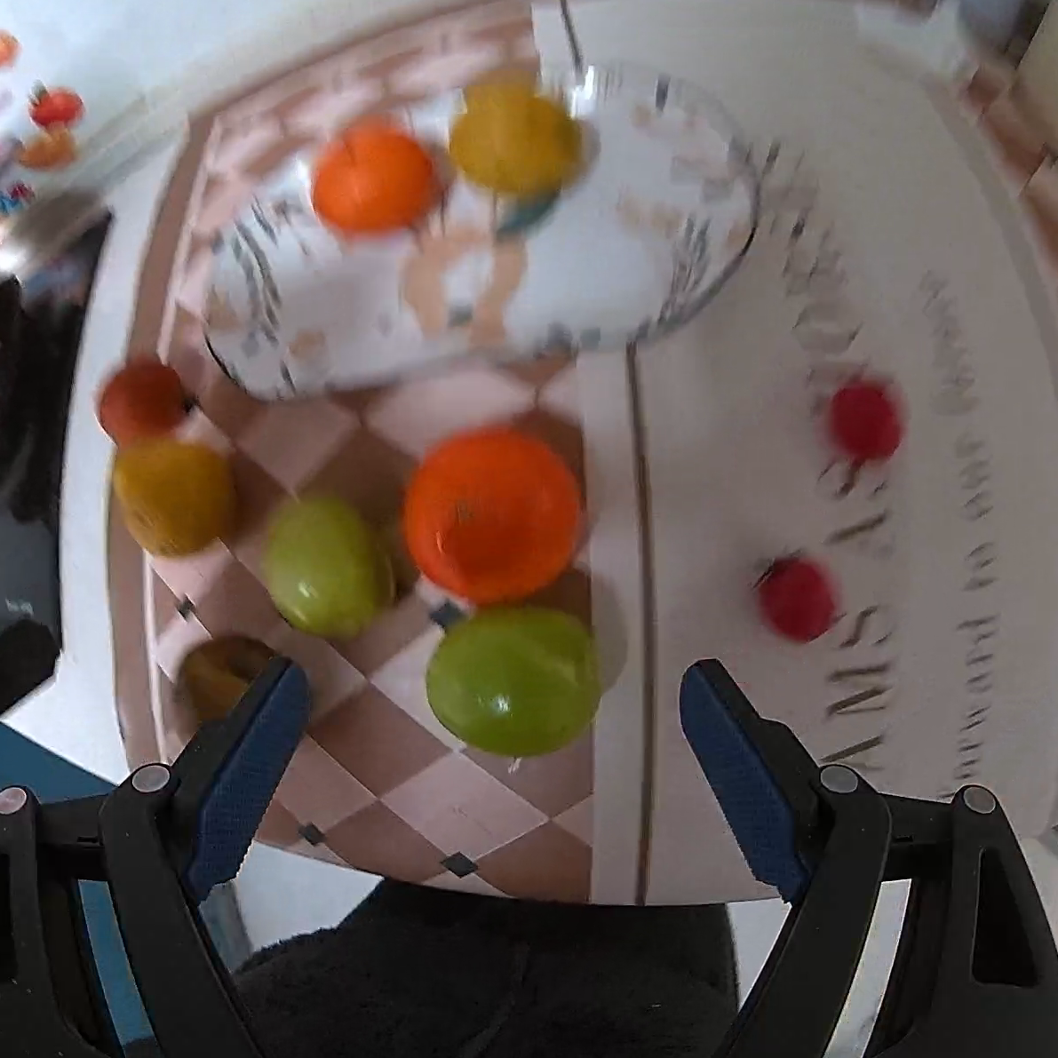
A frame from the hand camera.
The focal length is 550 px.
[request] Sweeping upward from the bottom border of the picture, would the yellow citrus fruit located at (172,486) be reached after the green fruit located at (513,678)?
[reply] yes
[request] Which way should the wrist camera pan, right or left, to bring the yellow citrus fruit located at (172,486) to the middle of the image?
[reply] left
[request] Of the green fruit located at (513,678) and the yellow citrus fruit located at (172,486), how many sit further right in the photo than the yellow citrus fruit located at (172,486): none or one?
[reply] one
